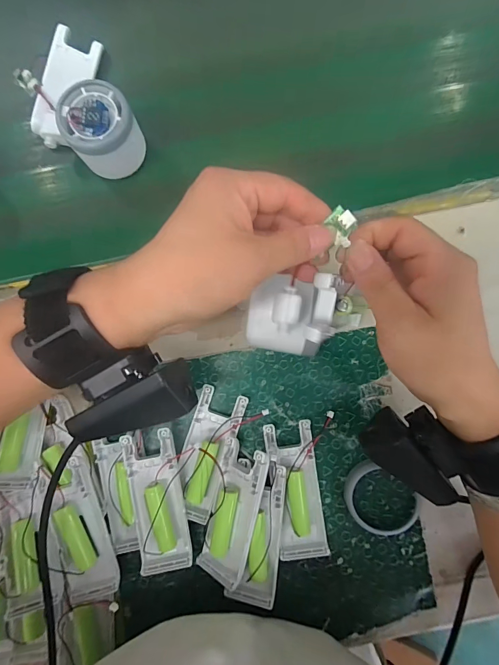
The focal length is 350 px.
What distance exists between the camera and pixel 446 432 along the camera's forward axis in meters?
0.20

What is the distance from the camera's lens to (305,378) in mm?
294

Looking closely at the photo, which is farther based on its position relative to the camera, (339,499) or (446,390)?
(339,499)

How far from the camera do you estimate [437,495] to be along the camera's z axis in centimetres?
22.9

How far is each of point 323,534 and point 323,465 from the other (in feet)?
0.17

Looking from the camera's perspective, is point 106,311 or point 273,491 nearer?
point 106,311

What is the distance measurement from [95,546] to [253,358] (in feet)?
0.63

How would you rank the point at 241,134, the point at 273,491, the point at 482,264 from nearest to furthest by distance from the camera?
the point at 273,491
the point at 482,264
the point at 241,134

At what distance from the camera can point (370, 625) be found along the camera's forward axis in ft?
0.90

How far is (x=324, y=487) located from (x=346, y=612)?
0.317ft

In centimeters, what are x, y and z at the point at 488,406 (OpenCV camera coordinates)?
(11.9, 3.7, 17.3)

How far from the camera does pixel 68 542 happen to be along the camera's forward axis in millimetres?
258

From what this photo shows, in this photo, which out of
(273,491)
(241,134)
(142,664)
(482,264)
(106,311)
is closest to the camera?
(106,311)

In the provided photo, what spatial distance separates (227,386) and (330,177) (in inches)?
9.32

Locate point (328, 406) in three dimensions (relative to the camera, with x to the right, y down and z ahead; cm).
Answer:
(6.7, 6.2, 29.2)

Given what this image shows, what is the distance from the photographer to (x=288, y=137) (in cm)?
35.8

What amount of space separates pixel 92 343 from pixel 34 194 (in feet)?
0.81

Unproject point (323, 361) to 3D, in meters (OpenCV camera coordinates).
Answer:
(0.063, 0.025, 0.294)

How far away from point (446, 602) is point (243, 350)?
259 millimetres

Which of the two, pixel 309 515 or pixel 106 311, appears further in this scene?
pixel 309 515

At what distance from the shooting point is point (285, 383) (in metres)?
0.29

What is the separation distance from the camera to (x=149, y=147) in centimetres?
32.4

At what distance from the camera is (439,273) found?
0.17 meters
